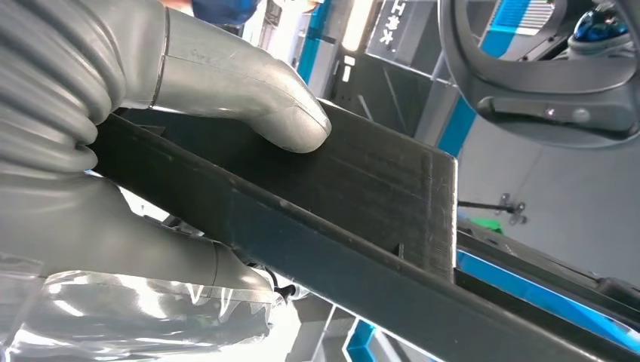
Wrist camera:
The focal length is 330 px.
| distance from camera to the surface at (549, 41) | 9.5 in |
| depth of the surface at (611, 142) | 7.6 in |
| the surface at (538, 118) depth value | 8.7 in |
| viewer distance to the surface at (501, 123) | 9.5 in |
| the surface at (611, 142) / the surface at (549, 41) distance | 3.7 in |
